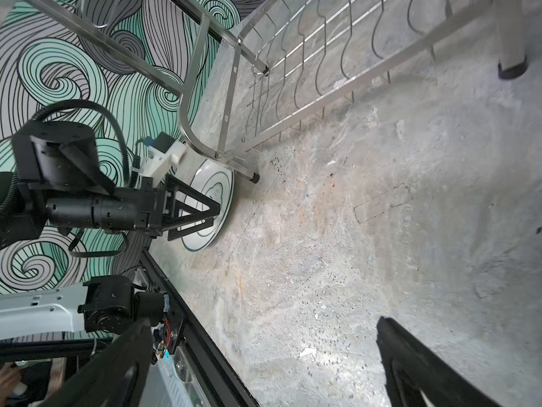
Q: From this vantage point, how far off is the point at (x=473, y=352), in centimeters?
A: I'd estimate 16.1 cm.
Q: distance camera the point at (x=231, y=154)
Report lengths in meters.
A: About 0.320 m from the camera.
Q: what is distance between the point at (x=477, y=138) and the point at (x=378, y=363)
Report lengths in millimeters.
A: Looks like 198 mm.
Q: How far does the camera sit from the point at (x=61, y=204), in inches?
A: About 10.6 in.
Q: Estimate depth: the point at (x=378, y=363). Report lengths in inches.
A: It's 3.4 in away.
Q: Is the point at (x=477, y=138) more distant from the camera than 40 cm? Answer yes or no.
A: no
